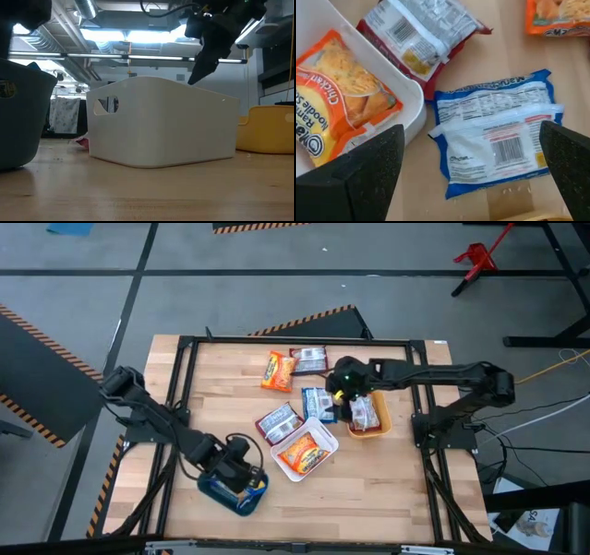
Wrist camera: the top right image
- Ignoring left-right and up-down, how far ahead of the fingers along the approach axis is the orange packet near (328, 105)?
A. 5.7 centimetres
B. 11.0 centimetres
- B. 11.0 centimetres
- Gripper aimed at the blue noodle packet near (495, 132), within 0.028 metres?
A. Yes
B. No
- B. No
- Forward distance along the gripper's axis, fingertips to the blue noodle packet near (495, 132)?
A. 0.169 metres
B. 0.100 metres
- B. 0.100 metres
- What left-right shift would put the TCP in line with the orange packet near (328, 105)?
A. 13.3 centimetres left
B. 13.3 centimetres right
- A. 13.3 centimetres left
